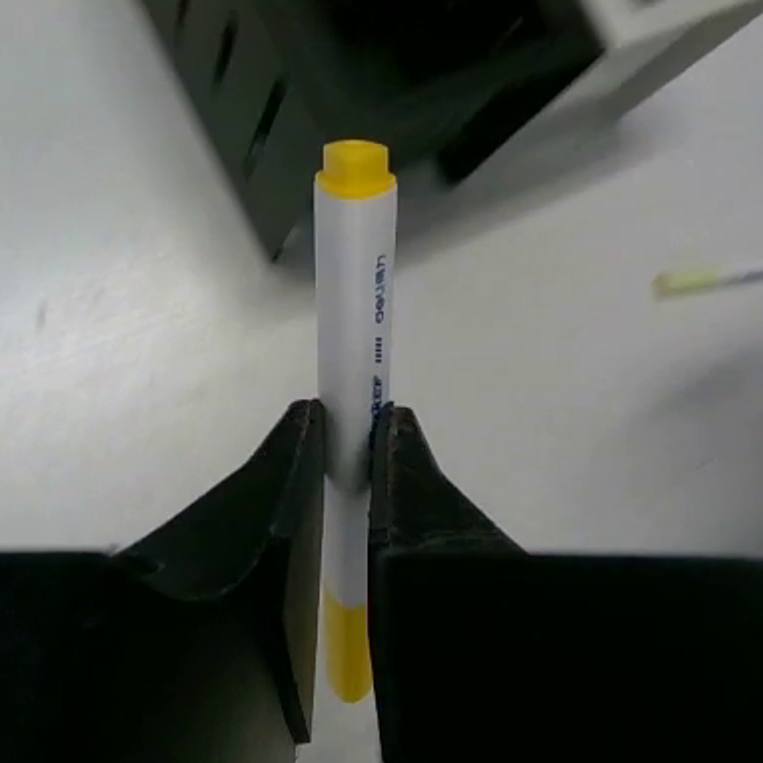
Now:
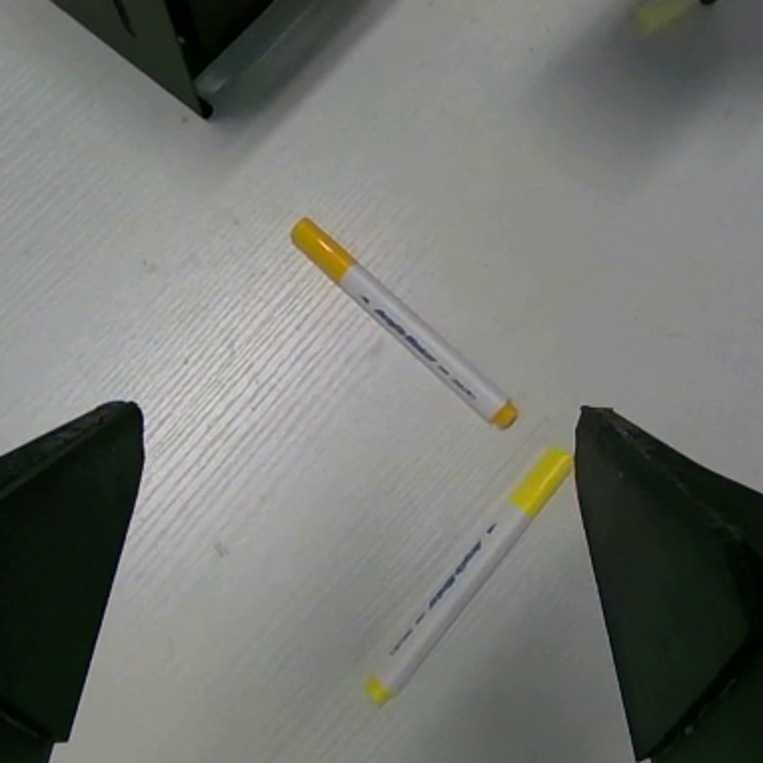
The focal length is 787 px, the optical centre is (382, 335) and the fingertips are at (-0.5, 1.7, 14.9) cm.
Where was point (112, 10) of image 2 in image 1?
[243, 149]
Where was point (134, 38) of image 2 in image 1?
[246, 182]
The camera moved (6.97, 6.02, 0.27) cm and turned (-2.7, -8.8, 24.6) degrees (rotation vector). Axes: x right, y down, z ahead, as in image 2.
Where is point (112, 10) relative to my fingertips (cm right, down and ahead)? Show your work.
In image 1: (243, 149)
Lens distortion: small
Corrected for the turn = (243, 149) rotated by (2.7, 8.8, -24.6) degrees = (289, 164)
Parallax in x = 289 − 112 = 177 px
Pixels from centre = 289 − 382 = -93 px
Depth = (focal length × move right − pixels from centre × move ahead) / parallax = (787 × 6.97 − (-93) × 0.27) / 177 = (5485.39 − (-25.11)) / 177 = 5510.5 / 177 = 31.1 cm
Right of the camera = (x − centre x) × depth / focal length = (112 − 382) × 31.1 / 787 = -10.7 cm
Down from the camera = (y − centre y) × depth / focal length = (10 − 335) × 31.1 / 787 = -12.8 cm
Offset = (right, down, depth) − fingertips = (-10.7, -12.8, 31.1) − (-0.5, 1.7, 14.9) = (-10.2, -14.5, 16.2) cm
Between the fingers? no
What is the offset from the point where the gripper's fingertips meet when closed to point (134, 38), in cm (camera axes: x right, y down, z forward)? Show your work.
In image 1: (246, 182)
Lens distortion: small
Corrected for the turn = (246, 182) rotated by (2.7, 8.8, -24.6) degrees = (306, 192)
Parallax in x = 306 − 134 = 172 px
Pixels from centre = 306 − 382 = -76 px
Depth = (focal length × move right − pixels from centre × move ahead) / parallax = (787 × 6.97 − (-76) × 0.27) / 172 = (5485.39 − (-20.52)) / 172 = 5505.91 / 172 = 32.0 cm
Right of the camera ≈ -10.2 cm
Down from the camera ≈ -12.2 cm
Offset = (right, down, depth) − fingertips = (-10.2, -12.2, 32.0) − (-0.5, 1.7, 14.9) = (-9.7, -13.9, 17.1) cm
Between the fingers? no
